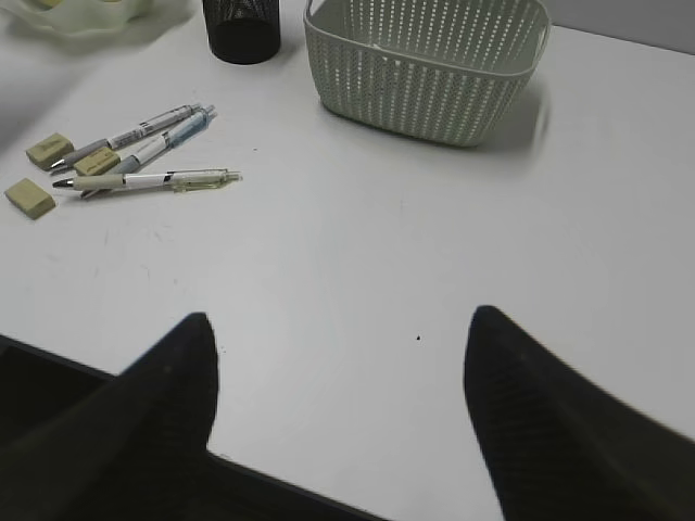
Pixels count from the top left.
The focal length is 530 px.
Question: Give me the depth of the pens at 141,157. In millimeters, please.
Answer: 455 millimeters.

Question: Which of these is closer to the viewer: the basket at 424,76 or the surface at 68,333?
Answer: The surface at 68,333.

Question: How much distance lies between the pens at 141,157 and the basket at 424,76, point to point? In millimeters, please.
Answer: 246 millimeters.

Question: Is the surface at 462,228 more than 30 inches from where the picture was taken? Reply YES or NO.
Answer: NO.

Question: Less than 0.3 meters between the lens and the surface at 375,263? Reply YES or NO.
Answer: NO.

